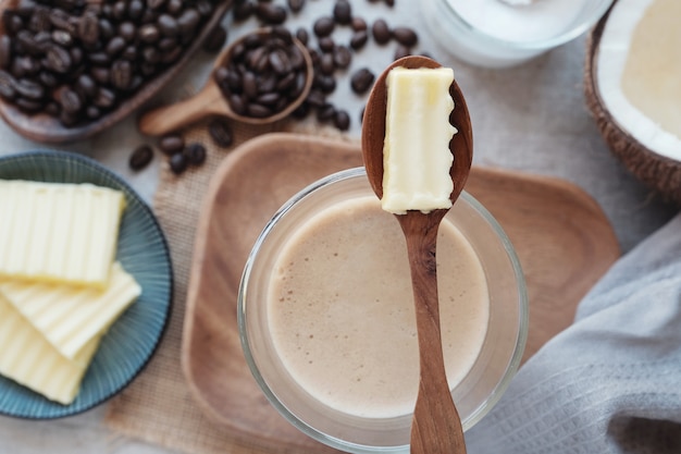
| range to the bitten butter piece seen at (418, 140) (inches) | 13.5 |
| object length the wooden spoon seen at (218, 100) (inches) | 2.9 |
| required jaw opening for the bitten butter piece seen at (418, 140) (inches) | 0.8 |
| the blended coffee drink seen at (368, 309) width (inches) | 2.9 |
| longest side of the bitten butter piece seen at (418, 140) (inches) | 1.7 |
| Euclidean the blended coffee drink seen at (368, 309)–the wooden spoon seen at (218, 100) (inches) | 4.8 |
